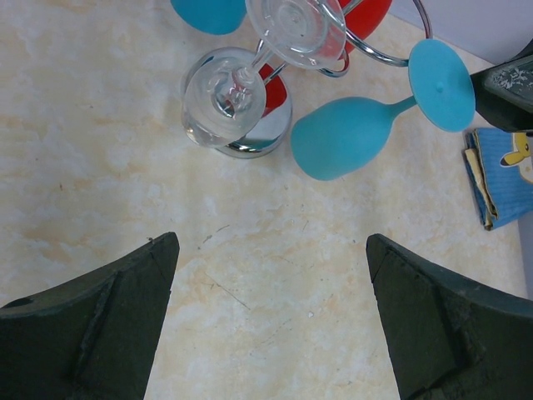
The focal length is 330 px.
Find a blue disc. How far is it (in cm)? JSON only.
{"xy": [439, 77], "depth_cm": 24.4}
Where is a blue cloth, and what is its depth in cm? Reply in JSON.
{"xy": [502, 152], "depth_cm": 70.8}
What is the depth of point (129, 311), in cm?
10.1
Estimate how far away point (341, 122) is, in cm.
31.3
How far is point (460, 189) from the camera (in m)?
0.648
